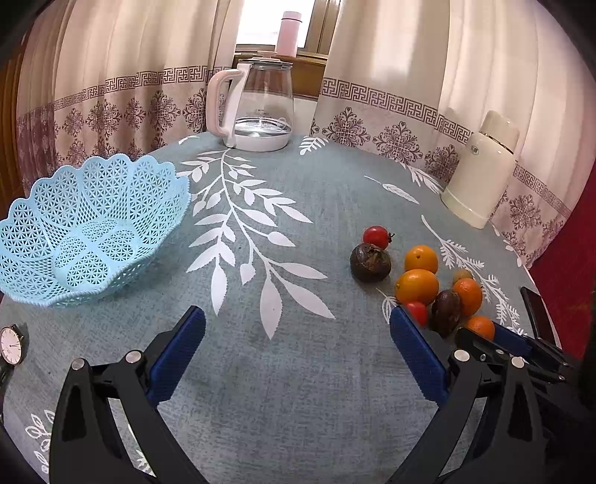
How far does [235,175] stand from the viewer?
317 mm

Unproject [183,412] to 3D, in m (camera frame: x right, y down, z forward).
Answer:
(-0.065, 0.098, 0.094)

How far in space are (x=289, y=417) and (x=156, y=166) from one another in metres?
0.265

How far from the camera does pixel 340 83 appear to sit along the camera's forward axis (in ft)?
1.502

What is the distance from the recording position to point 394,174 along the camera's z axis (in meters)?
0.454

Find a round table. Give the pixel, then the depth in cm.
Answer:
(298, 372), 13.3 cm

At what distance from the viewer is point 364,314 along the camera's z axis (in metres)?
0.180

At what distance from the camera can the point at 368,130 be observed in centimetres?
56.2

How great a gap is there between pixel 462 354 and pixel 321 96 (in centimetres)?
60.1

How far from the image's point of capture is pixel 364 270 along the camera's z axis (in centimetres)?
20.0

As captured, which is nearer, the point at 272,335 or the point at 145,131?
the point at 272,335

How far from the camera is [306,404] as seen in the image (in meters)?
0.115

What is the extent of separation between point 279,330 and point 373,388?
81mm

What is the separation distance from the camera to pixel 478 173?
32.9 centimetres

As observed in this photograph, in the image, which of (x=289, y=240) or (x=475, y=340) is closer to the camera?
(x=475, y=340)

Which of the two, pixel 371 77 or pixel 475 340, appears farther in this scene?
pixel 371 77

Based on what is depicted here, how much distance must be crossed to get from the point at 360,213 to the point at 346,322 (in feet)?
0.559

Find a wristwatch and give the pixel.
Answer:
[11, 344]

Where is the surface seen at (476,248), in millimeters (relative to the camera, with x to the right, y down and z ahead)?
(308, 7, 301)
